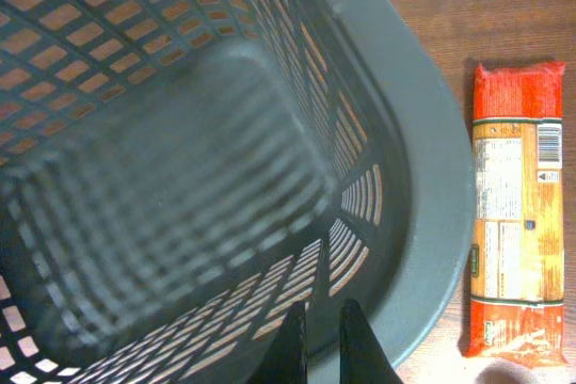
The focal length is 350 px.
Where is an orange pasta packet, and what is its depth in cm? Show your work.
Pixel: (516, 252)
Endpoints: (515, 69), (516, 362)
Span in the image = √((516 - 515)² + (362 - 69)²) = 293 px
Real span ≈ 29.2 cm
Distance = focal length × real span / span in the image = 350 × 29.2 / 293 = 34.9 cm
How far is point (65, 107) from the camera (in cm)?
33.8
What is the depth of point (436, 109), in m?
0.100
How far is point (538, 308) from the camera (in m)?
0.334
